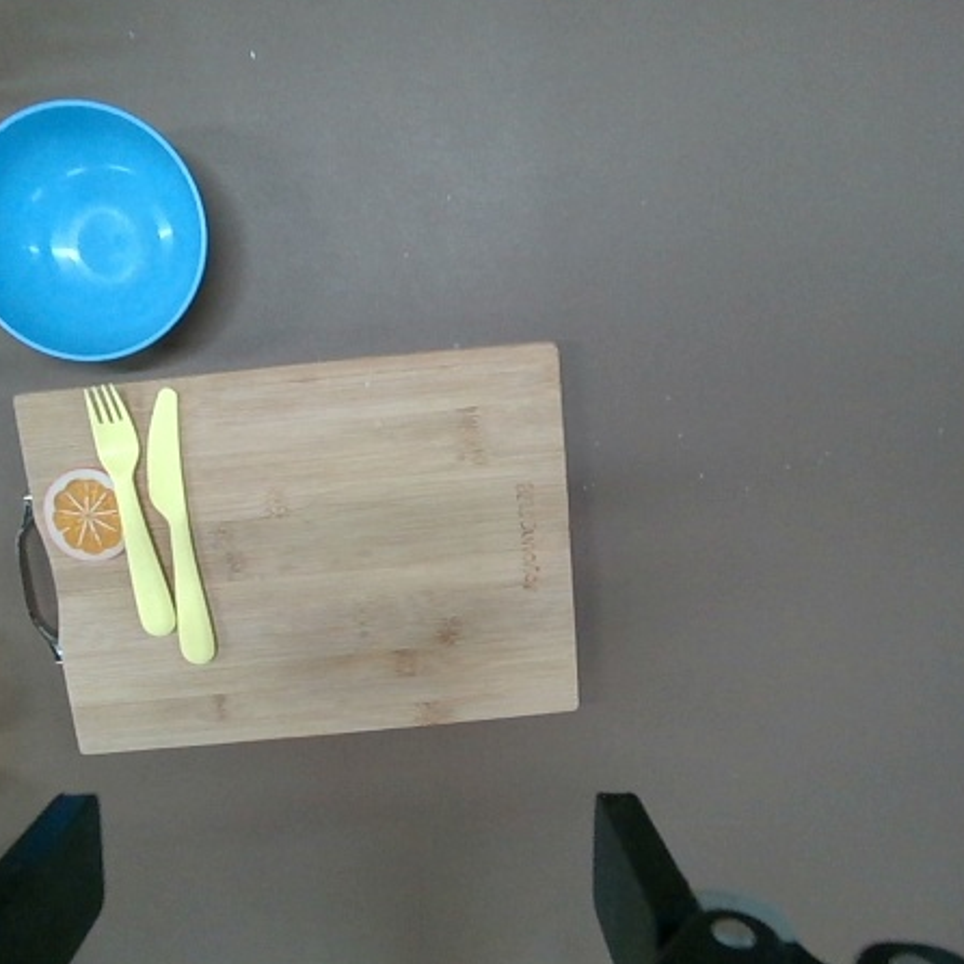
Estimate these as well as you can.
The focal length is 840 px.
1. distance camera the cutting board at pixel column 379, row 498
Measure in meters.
0.516
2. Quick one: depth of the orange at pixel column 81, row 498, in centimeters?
51.1
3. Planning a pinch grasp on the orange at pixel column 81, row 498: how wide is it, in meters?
0.046
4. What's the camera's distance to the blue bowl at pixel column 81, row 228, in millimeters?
483
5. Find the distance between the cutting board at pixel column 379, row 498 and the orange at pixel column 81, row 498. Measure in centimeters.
18.2
